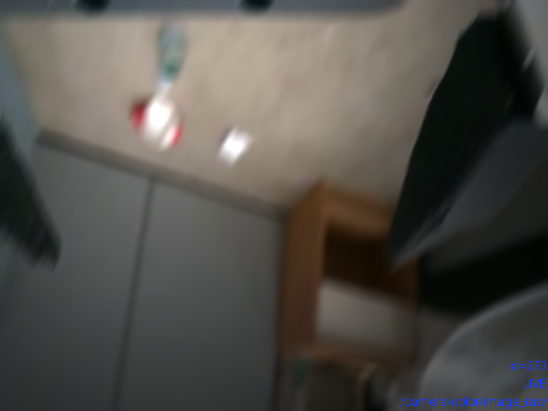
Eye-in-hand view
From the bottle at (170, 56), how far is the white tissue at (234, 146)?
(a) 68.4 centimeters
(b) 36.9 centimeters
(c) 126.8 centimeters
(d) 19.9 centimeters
(b) 36.9 centimeters
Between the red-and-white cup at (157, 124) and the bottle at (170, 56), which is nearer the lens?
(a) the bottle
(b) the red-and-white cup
(a) the bottle
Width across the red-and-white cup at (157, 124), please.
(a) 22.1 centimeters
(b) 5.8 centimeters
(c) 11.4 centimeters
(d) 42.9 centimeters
(c) 11.4 centimeters
